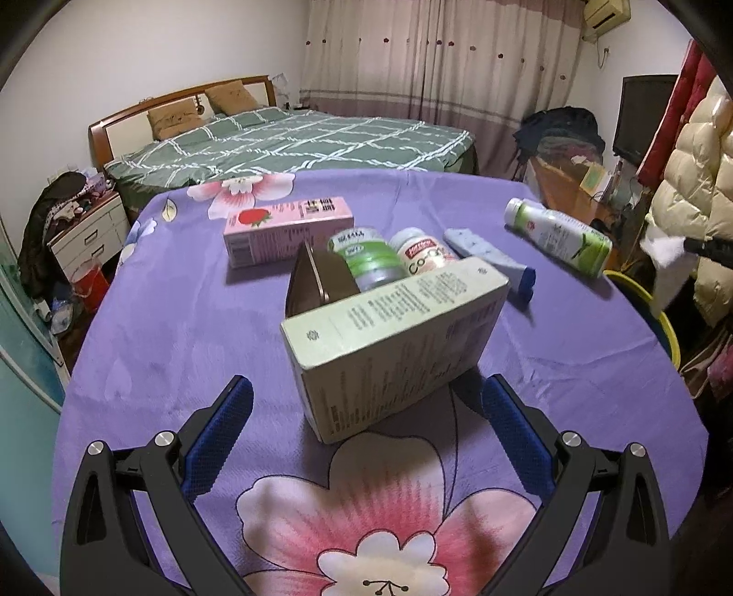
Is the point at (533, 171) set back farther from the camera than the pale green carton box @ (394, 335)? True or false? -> True.
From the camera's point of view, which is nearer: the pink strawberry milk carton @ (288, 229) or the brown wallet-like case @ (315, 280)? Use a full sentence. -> Of the pink strawberry milk carton @ (288, 229) and the brown wallet-like case @ (315, 280), the lower depth value goes to the brown wallet-like case.
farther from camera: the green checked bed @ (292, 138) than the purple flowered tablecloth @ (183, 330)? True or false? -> True.
